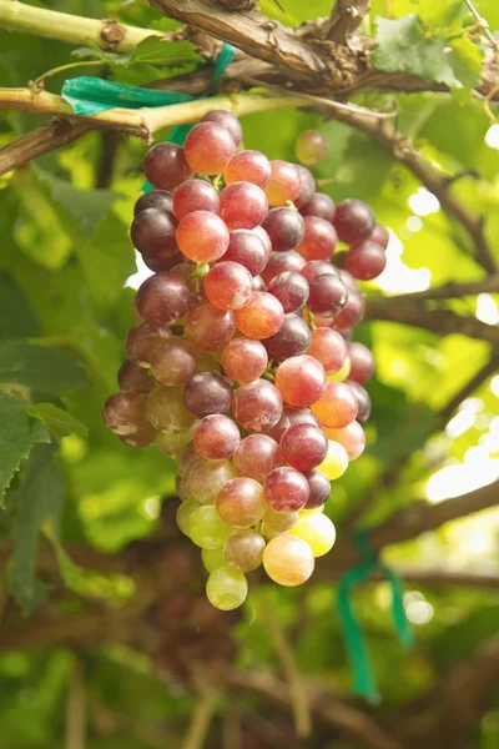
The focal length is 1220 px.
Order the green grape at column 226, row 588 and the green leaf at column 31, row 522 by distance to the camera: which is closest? Looks like the green grape.
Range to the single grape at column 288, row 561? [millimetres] Depth: 460 millimeters.
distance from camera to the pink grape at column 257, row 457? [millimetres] 467 millimeters.
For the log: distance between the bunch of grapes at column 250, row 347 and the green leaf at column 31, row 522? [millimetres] I'd say 186 millimeters.
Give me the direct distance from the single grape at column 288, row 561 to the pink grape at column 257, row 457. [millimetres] I'd say 41 millimeters.
